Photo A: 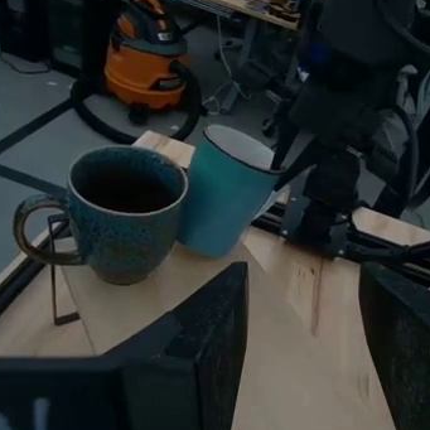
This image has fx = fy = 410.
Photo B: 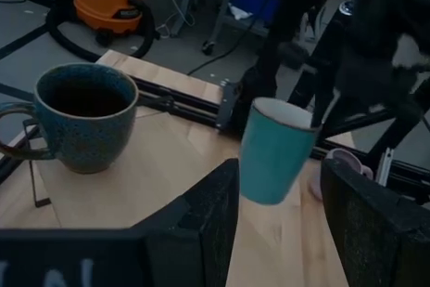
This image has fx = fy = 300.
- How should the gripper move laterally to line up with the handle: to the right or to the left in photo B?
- Left
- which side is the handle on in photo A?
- Left
